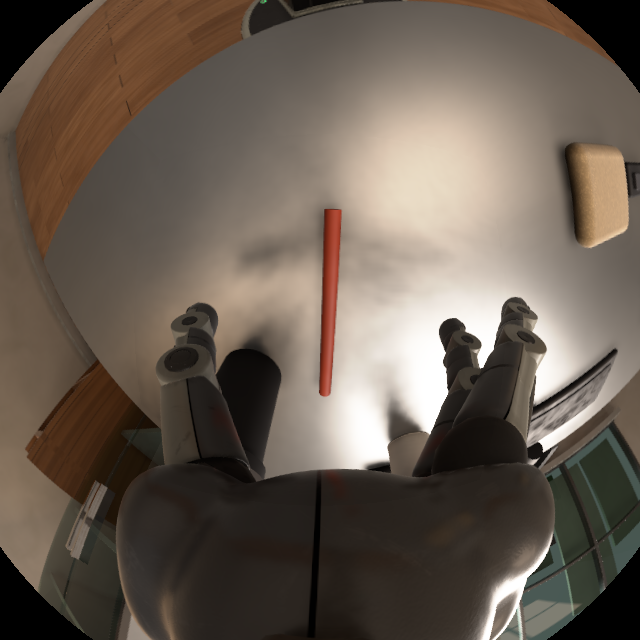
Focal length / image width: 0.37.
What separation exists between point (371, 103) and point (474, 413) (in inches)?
8.52

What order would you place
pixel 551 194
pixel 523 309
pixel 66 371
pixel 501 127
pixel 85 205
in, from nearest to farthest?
pixel 523 309 < pixel 501 127 < pixel 551 194 < pixel 85 205 < pixel 66 371

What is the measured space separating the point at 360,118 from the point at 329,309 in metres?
0.170

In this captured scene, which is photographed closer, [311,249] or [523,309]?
[523,309]

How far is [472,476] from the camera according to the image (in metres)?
0.030

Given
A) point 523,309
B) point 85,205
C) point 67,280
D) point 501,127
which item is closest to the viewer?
point 523,309

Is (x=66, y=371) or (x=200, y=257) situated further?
(x=66, y=371)

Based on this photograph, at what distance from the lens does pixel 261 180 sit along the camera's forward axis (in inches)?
6.66

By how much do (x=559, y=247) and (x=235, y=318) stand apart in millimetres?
392

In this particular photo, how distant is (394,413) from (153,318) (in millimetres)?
340

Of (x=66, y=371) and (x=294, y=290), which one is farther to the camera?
(x=66, y=371)

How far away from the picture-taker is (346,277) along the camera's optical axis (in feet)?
0.687

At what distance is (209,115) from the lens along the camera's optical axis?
13.6 centimetres

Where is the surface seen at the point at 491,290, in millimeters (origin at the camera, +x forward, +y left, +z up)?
(206, -184, 32)

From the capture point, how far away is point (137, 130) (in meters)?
0.132

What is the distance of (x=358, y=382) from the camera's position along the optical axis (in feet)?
0.890

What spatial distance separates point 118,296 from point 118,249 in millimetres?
65

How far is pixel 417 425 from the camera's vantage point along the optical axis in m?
0.316

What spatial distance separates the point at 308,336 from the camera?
9.52 inches

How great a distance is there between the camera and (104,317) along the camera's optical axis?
0.244 metres

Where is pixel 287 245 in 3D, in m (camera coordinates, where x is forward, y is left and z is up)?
(0.197, 0.028, 0.065)

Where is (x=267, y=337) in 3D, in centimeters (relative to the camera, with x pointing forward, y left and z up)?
(24.5, 5.5, -1.8)

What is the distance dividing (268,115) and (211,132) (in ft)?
0.173
